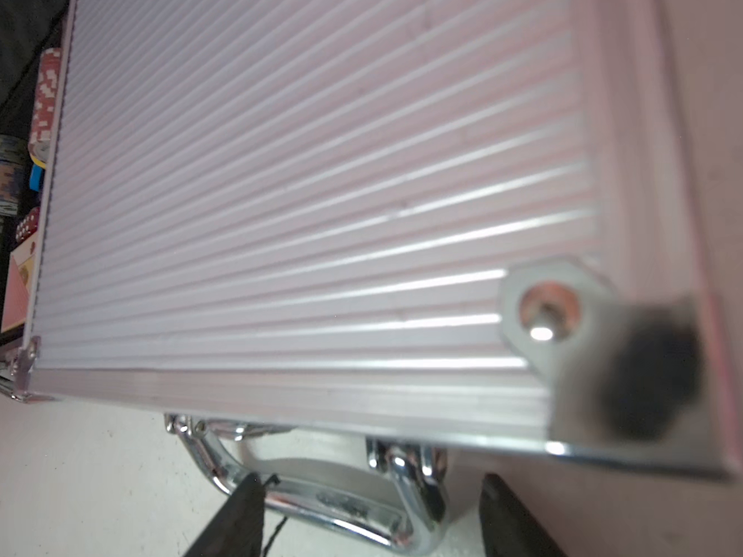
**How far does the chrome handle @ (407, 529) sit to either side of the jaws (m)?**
0.010m right

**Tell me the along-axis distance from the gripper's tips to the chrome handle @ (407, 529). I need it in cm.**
0.8cm

